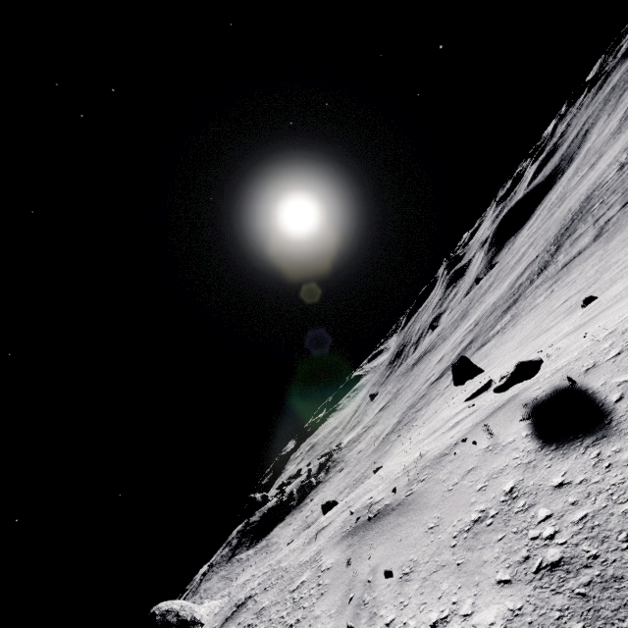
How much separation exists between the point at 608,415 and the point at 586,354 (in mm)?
1223

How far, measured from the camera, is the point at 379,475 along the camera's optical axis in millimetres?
5121

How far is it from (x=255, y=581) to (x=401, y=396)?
32195 mm

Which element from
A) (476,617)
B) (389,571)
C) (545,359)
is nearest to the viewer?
(476,617)

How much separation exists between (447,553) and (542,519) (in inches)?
24.2

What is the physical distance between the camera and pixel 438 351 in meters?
34.9

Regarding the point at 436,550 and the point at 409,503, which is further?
the point at 409,503

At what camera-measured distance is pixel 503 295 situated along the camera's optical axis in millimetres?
24672

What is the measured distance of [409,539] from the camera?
7.73ft

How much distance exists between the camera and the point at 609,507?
1.37 m

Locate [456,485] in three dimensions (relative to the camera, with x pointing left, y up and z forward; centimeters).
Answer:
(-115, -138, 254)

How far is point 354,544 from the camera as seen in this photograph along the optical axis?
301 centimetres

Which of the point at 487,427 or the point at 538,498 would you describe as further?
the point at 487,427

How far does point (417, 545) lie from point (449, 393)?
1433 cm

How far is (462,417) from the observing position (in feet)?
15.0

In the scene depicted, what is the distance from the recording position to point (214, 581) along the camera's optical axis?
30.3 meters

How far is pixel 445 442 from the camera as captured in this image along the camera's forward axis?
3744 mm

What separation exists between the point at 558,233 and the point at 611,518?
2790cm

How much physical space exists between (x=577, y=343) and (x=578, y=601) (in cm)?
332

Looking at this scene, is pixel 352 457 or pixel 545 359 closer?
pixel 545 359

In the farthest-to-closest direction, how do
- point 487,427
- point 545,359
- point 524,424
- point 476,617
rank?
point 545,359, point 487,427, point 524,424, point 476,617

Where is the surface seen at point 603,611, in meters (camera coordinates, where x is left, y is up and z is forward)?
(-0.98, -1.00, 1.06)

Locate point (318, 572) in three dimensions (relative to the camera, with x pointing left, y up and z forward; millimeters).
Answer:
(-43, -2515, 3055)
